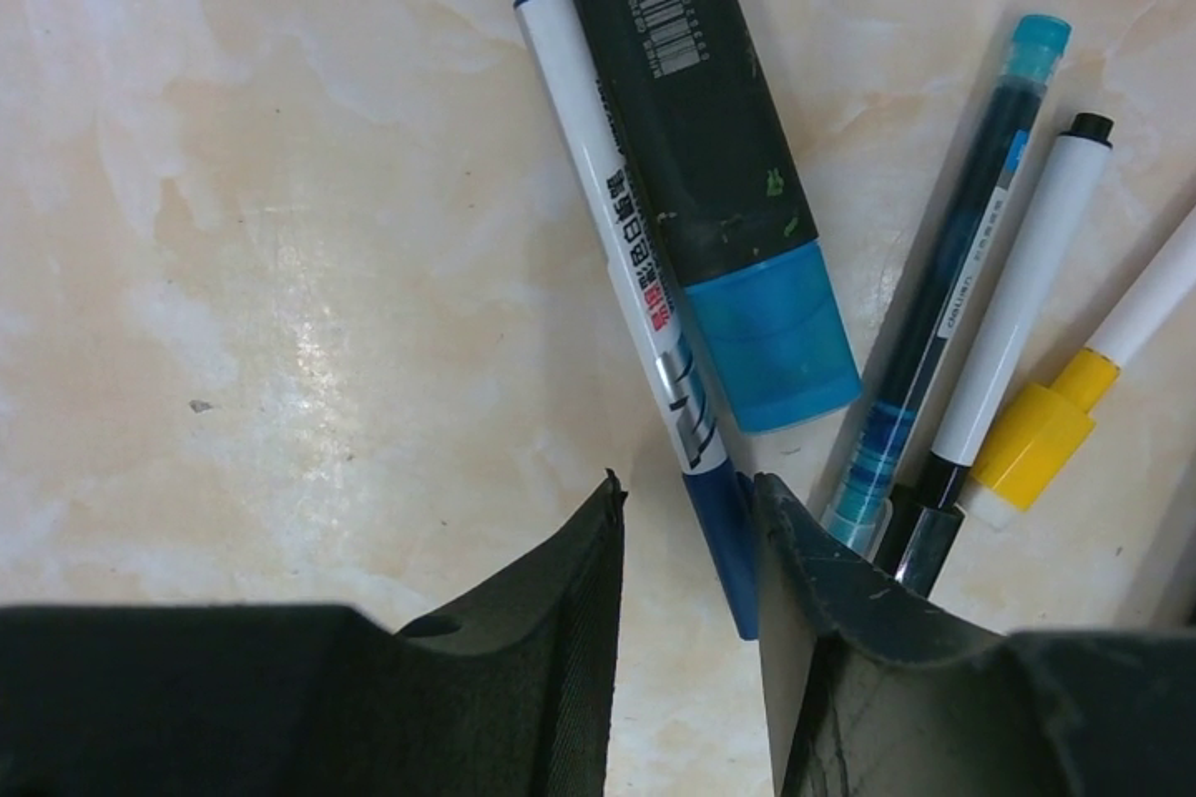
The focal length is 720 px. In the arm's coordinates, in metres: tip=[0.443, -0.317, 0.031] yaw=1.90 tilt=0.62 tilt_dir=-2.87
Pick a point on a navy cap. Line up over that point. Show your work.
Navy cap: at (728, 548)
Going straight down, the gripper lands at: (692, 491)
Error right in the image ≈ 0.008 m
Error up in the image ≈ -0.013 m
Image right, in the arm's axes = (cos(yaw), sin(yaw)) = (cos(1.90), sin(1.90)) = (-0.323, 0.946)
Image up, in the arm's axes = (-sin(yaw), cos(yaw)) = (-0.946, -0.323)
Move = error right × image right + error up × image up = 0.008 × (-0.323, 0.946) + (-0.013) × (-0.946, -0.323) = (0.010, 0.012) m
Target = tip + move = (0.443, -0.317) + (0.010, 0.012) = (0.453, -0.305) m
Distance to move = √(0.010² + 0.012²) = 0.016 m
Lined up before the move (within 0.02 m)? 0.016 < 0.02, so yes
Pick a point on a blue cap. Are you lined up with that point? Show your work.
Blue cap: at (773, 334)
Going straight down, the gripper lands at: (692, 491)
Error right in the image ≈ 0.015 m
Error up in the image ≈ 0.034 m
Image right, in the arm's axes = (cos(yaw), sin(yaw)) = (cos(1.90), sin(1.90)) = (-0.323, 0.946)
Image up, in the arm's axes = (-sin(yaw), cos(yaw)) = (-0.946, -0.323)
Move = error right × image right + error up × image up = 0.015 × (-0.323, 0.946) + 0.034 × (-0.946, -0.323) = (-0.037, 0.003) m
Target = tip + move = (0.443, -0.317) + (-0.037, 0.003) = (0.406, -0.314) m
Distance to move = √((-0.037)² + 0.003²) = 0.037 m
Lined up (within 0.02 m)? 0.037 ≥ 0.02, so no
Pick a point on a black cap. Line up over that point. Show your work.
Black cap: at (919, 545)
Going straight down, the gripper lands at: (692, 491)
Error right in the image ≈ 0.049 m
Error up in the image ≈ -0.012 m
Image right, in the arm's axes = (cos(yaw), sin(yaw)) = (cos(1.90), sin(1.90)) = (-0.323, 0.946)
Image up, in the arm's axes = (-sin(yaw), cos(yaw)) = (-0.946, -0.323)
Move = error right × image right + error up × image up = 0.049 × (-0.323, 0.946) + (-0.012) × (-0.946, -0.323) = (-0.004, 0.050) m
Target = tip + move = (0.443, -0.317) + (-0.004, 0.050) = (0.439, -0.267) m
Distance to move = √((-0.004)² + 0.050²) = 0.050 m
Lined up before the move (within 0.02 m)? 0.050 ≥ 0.02, so no
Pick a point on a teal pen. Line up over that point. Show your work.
Teal pen: at (950, 283)
Going straight down, the gripper lands at: (692, 491)
Error right in the image ≈ 0.051 m
Error up in the image ≈ 0.043 m
Image right, in the arm's axes = (cos(yaw), sin(yaw)) = (cos(1.90), sin(1.90)) = (-0.323, 0.946)
Image up, in the arm's axes = (-sin(yaw), cos(yaw)) = (-0.946, -0.323)
Move = error right × image right + error up × image up = 0.051 × (-0.323, 0.946) + 0.043 × (-0.946, -0.323) = (-0.057, 0.034) m
Target = tip + move = (0.443, -0.317) + (-0.057, 0.034) = (0.386, -0.283) m
Distance to move = √((-0.057)² + 0.034²) = 0.066 m
Lined up before the move (within 0.02 m)? 0.066 ≥ 0.02, so no
